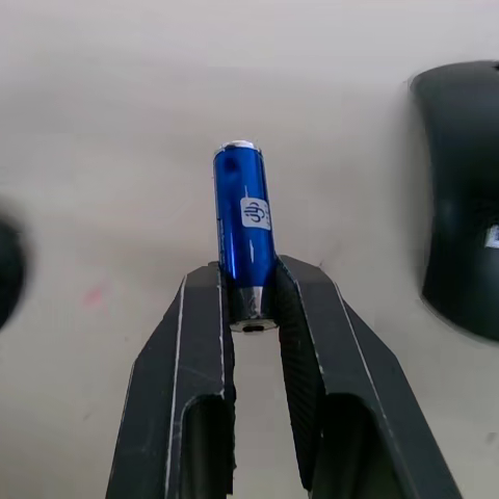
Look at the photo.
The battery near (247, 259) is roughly 13 millimeters across.
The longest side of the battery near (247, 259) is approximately 50 millimeters.
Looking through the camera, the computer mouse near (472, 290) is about 128 millimeters away.
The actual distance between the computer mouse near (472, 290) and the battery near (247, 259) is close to 85 millimeters.
